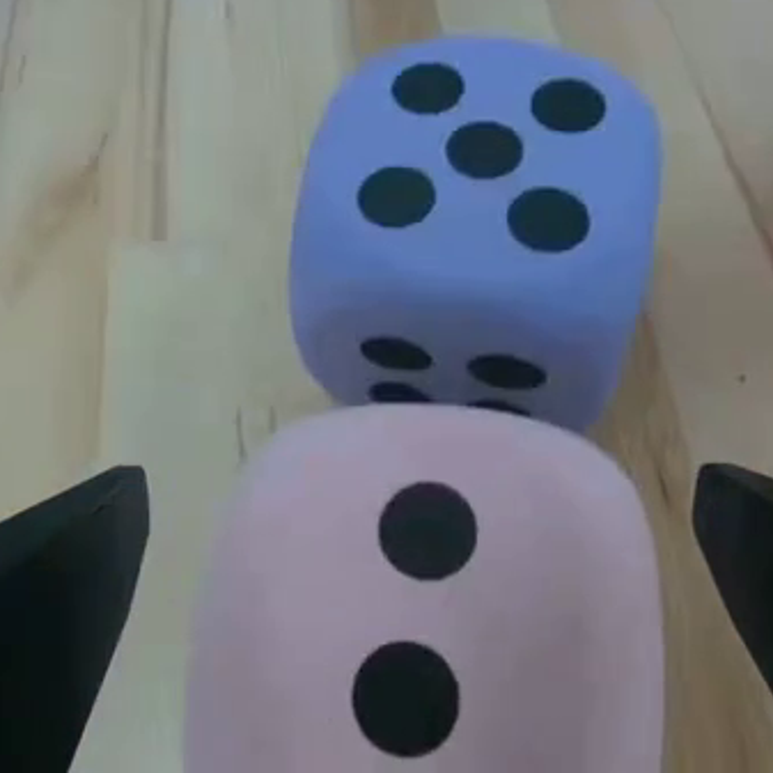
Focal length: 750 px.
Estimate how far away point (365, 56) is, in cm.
29.8
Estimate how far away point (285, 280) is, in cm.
25.3
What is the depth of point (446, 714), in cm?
11.7
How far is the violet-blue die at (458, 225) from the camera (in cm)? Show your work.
Physical span ≈ 7.8 cm
Edge pixels: (298, 207), (651, 247)
Apparent span = √((651 − 298)² + (247 − 207)²) = 355 px
Depth = focal length × physical span / apparent span = 750 × 7.8 / 355 = 16.5 cm
